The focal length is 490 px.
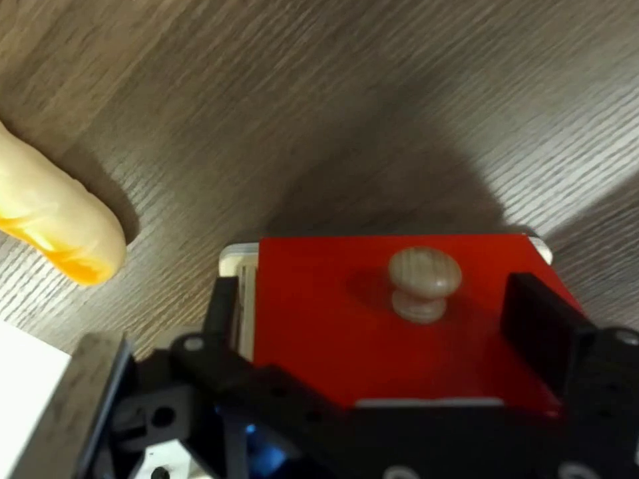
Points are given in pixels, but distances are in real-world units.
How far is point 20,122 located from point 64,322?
0.371ft

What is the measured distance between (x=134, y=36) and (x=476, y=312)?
0.155 metres

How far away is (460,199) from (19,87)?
0.182 metres

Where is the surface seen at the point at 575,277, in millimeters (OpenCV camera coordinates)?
(122, 18, 241)

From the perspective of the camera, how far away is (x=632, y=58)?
0.598ft

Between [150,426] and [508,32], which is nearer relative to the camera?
[150,426]

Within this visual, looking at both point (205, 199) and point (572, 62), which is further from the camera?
point (205, 199)

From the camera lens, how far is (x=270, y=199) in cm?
21.1

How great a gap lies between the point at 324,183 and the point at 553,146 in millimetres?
93

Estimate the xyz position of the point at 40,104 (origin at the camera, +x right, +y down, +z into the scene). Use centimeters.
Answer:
(-10.7, -5.2, 18.2)

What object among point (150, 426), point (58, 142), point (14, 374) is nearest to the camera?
point (150, 426)

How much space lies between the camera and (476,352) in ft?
0.520

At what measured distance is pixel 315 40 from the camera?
0.570 ft

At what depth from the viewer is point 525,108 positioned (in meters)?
0.192

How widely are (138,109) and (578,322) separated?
16.4 centimetres

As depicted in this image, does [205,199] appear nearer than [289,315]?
No

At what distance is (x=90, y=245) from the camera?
0.196 metres

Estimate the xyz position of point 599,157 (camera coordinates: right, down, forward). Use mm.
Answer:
(113, -33, 205)

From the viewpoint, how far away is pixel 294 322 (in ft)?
0.552

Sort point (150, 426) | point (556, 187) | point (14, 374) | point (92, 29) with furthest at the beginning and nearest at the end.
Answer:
point (14, 374) > point (556, 187) > point (92, 29) > point (150, 426)

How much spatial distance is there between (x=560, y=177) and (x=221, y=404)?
176 mm

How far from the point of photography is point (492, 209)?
218 millimetres

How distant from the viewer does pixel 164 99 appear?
183 millimetres
